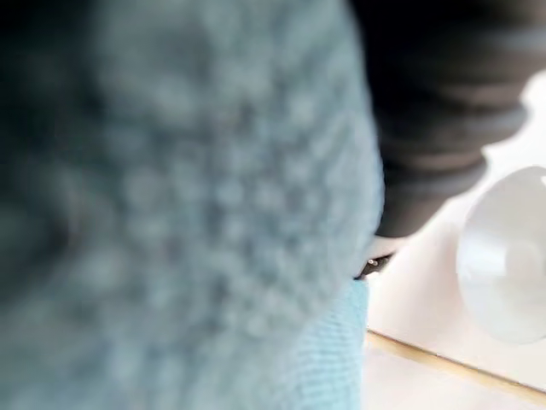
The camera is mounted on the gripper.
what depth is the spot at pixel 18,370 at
2.4 inches
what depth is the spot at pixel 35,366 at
2.5 inches
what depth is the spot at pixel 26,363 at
2.5 inches
